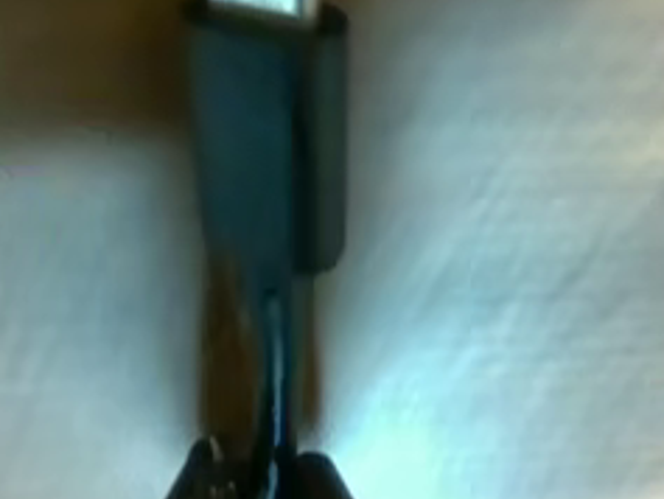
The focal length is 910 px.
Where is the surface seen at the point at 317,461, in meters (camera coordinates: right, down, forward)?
(-0.001, 0.020, 0.091)

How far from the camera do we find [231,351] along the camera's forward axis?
93 mm

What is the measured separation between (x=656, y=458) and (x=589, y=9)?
6.1cm

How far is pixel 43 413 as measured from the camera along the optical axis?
97 mm

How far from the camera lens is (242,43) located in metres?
0.07

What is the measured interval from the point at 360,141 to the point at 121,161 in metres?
0.02

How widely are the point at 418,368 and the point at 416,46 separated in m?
0.04

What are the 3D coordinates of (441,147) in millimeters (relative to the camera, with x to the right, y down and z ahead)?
(9, -9, 78)

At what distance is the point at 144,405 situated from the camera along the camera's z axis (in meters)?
0.10

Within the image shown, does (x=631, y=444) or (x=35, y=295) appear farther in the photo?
(x=631, y=444)

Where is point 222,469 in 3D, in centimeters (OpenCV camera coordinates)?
(-1.1, 2.1, 9.1)

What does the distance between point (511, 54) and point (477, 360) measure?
3.6 cm

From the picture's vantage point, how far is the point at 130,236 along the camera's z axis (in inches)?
3.22

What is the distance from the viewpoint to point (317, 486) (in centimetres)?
8.4

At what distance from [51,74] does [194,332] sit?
3.1cm

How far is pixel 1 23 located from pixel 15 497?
61mm

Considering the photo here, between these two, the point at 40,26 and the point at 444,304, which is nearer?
the point at 40,26

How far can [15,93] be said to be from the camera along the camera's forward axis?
71 mm

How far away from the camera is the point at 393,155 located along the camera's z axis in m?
0.08

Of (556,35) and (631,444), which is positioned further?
(631,444)

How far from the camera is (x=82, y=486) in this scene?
10.6cm
